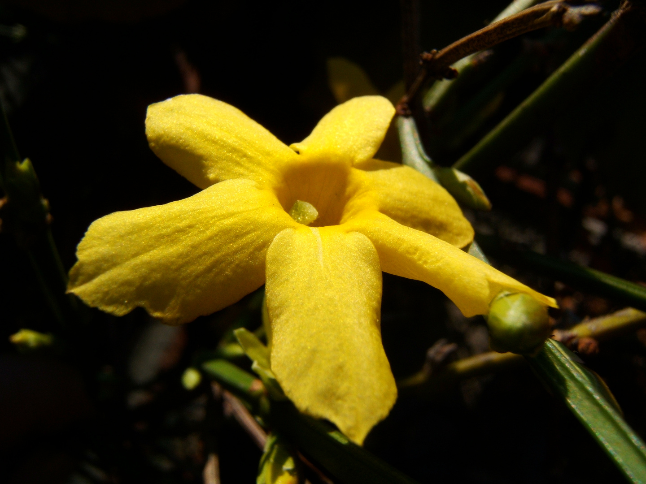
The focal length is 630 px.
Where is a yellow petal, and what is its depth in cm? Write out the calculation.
Location: (180, 253)
Endpoints: (67, 287), (293, 220)
Size in pixels = sqrt((293 - 67)^2 + (287 - 220)^2) = 236 px
True size ≈ 1.2 cm
Distance from the camera = focal length * true size / size in pixels = 630 * 1.2 / 236 = 3.2 cm
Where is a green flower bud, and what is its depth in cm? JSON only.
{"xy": [517, 323], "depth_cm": 2.8}
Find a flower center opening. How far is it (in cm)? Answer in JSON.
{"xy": [315, 192], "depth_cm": 4.1}
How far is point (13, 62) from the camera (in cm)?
6.1
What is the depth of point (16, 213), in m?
0.04
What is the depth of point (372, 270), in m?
0.03
